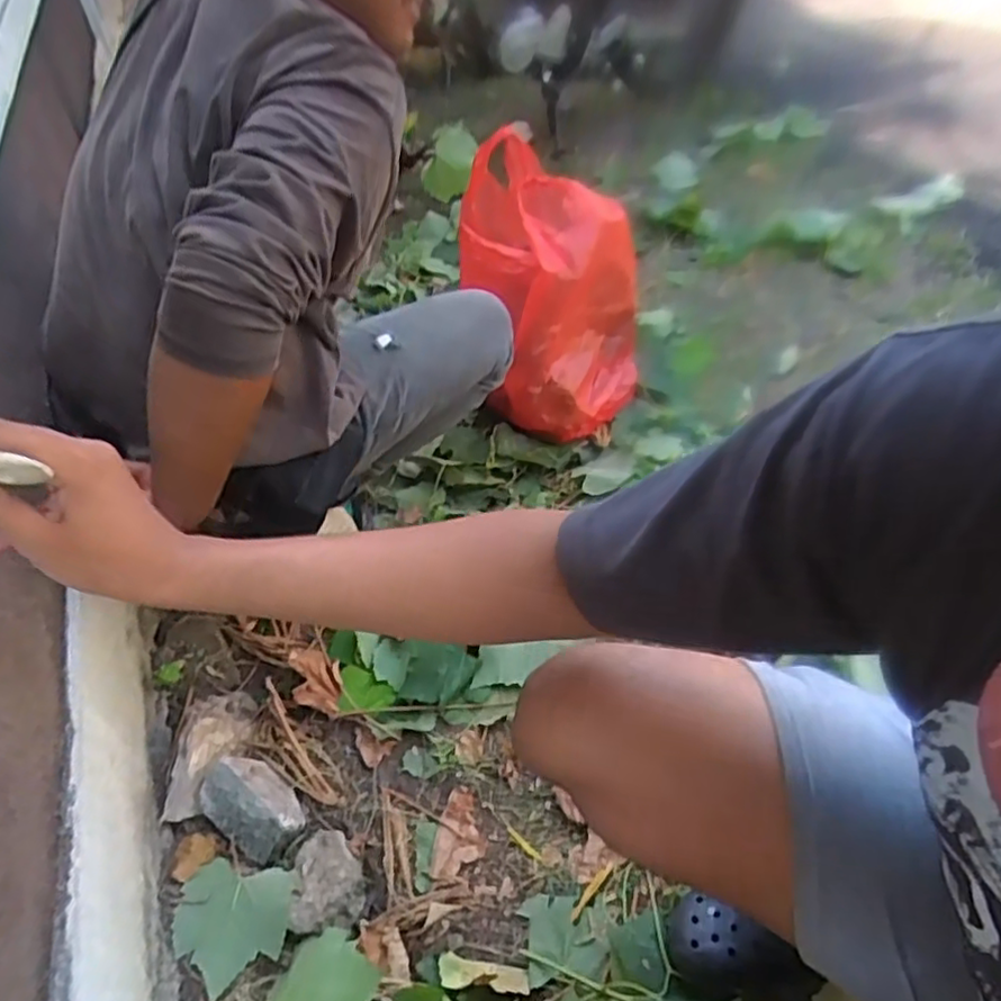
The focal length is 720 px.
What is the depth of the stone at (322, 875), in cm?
84.3
